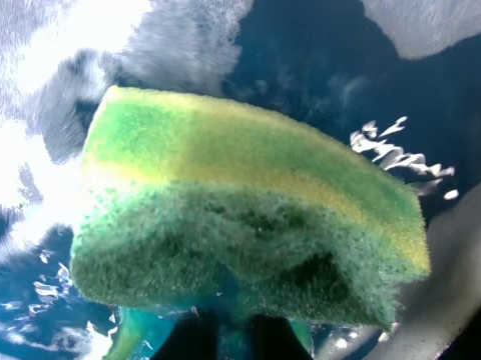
Q: With x right, y down, z forward as the camera axes, give the position of the green sponge relative to the gripper's fingertips in centimeters.
A: (0.3, -2.7, -3.6)
